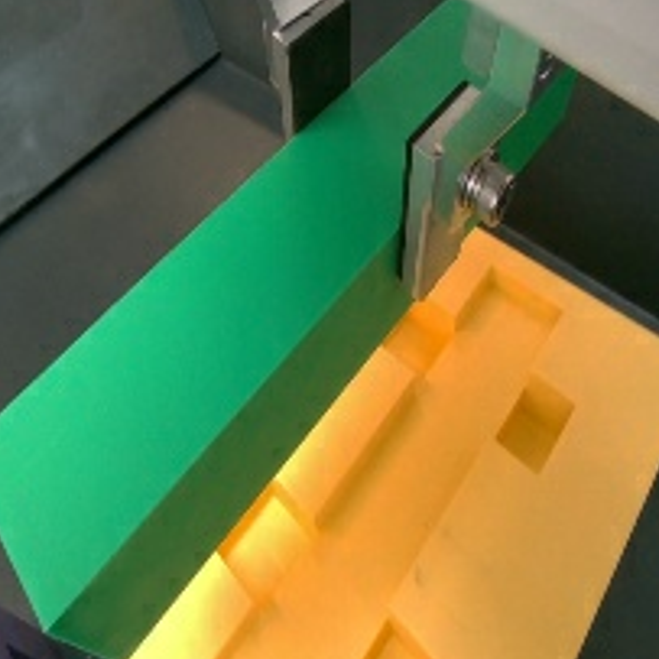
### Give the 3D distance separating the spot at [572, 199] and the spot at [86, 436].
28.2 cm.

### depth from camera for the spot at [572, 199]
29.7 cm.

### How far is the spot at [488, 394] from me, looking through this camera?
23.8 cm.

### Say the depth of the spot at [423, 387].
24.5 cm.

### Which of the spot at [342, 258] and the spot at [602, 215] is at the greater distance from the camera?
The spot at [602, 215].

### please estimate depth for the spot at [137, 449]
11.3 cm.

